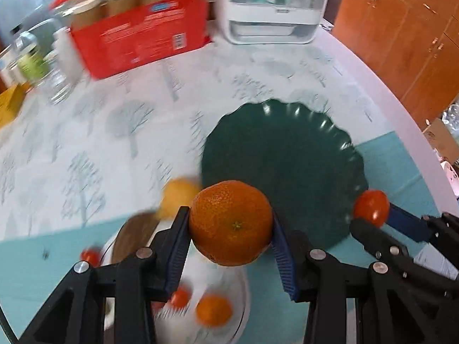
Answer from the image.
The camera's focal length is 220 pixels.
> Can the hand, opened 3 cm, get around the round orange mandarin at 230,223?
No.
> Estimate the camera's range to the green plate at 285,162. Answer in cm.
30.5 cm.
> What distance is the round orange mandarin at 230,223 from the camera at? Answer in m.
0.096 m.
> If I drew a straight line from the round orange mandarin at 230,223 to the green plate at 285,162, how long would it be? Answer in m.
0.226 m.
